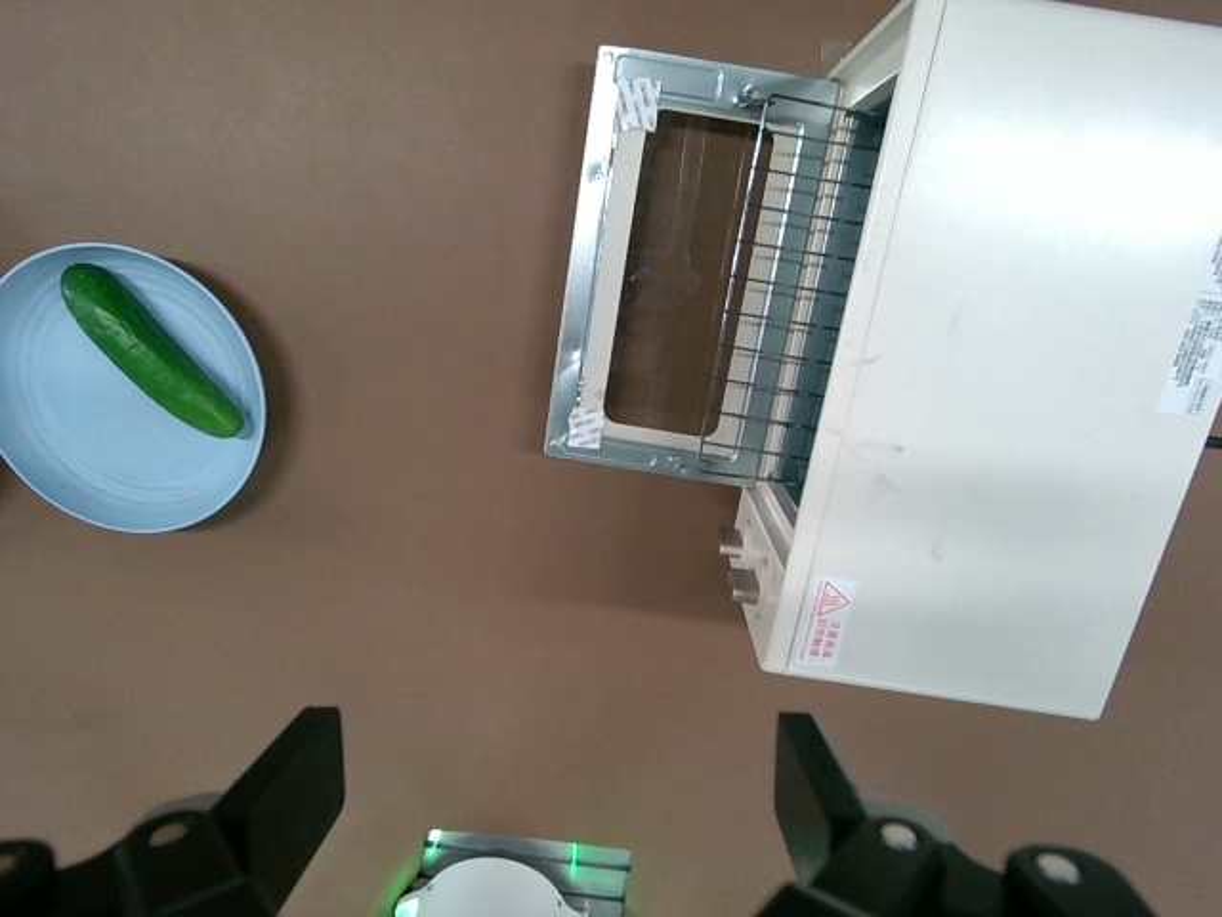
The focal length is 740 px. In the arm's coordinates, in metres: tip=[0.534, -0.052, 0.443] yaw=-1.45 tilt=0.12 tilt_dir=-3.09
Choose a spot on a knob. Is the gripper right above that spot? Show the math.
Knob: at (745, 583)
Going straight down, the gripper lands at: (613, 390)
Offset right in the picture ~ 0.085 m
Offset up in the picture ~ -0.103 m
Picture right, in the arm's axes = (cos(yaw), sin(yaw)) = (cos(-1.45), sin(-1.45)) = (0.121, -0.993)
Picture up, in the arm's axes = (-sin(yaw), cos(yaw)) = (0.993, 0.121)
Move = offset right * picture right + offset up * picture up = 0.085 * (0.121, -0.993) + (-0.103) * (0.993, 0.121) = (-0.092, -0.097) m
Goal = tip + move = (0.534, -0.052) + (-0.092, -0.097) = (0.442, -0.149) m
Length of the move = sqrt((-0.092)**2 + (-0.097)**2) = 0.134 m
Lined up (within 0.02 m)? 0.134 >= 0.02, so no
